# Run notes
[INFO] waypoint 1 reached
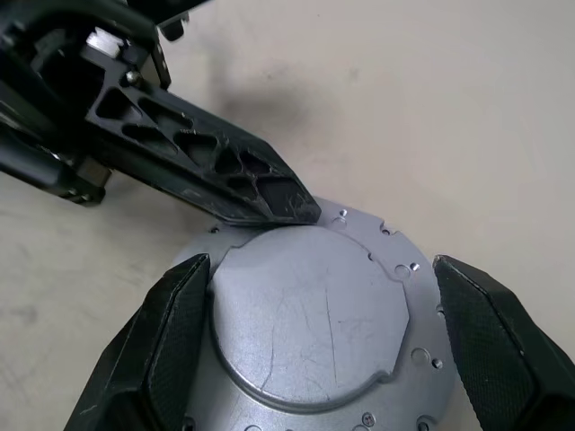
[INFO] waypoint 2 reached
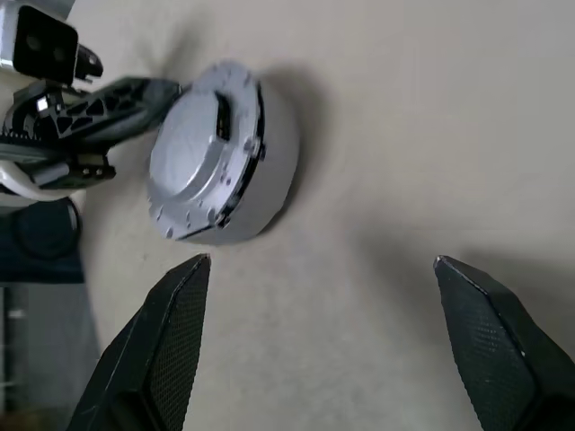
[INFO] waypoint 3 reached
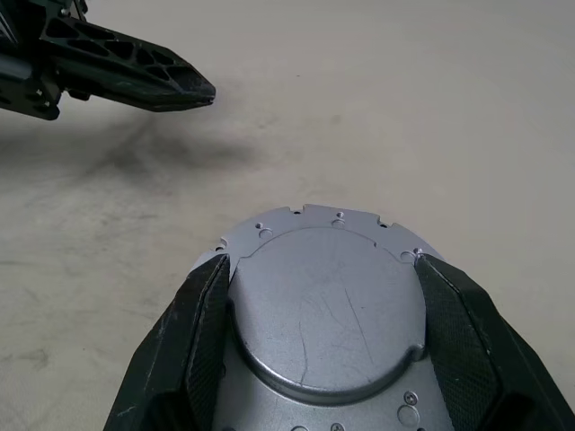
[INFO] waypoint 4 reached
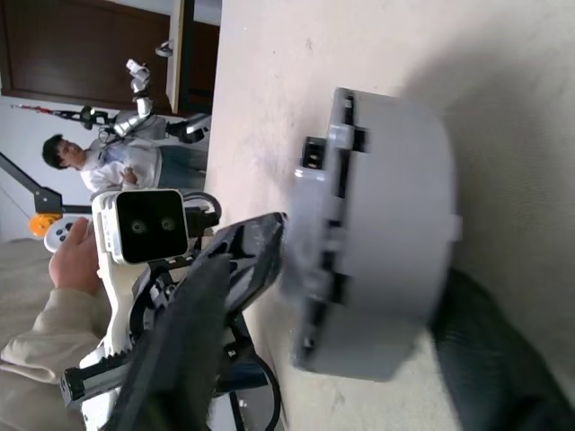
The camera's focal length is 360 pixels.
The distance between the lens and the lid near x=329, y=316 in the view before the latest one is 9.1 cm.
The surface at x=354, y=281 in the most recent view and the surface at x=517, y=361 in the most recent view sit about 3.3 cm from each other.
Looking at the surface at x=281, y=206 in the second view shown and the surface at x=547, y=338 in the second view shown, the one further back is the surface at x=281, y=206 in the second view shown.
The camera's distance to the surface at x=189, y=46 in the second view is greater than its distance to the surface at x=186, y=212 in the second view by 10.9 cm.
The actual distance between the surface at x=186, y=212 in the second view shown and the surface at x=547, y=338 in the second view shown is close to 12.5 cm.
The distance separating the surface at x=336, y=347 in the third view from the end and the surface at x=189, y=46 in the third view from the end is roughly 23.2 cm.
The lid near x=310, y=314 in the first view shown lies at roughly 9.4 cm from the camera.
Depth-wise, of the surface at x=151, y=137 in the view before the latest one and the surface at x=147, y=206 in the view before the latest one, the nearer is the surface at x=147, y=206 in the view before the latest one.
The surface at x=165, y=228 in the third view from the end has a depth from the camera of 15.9 cm.
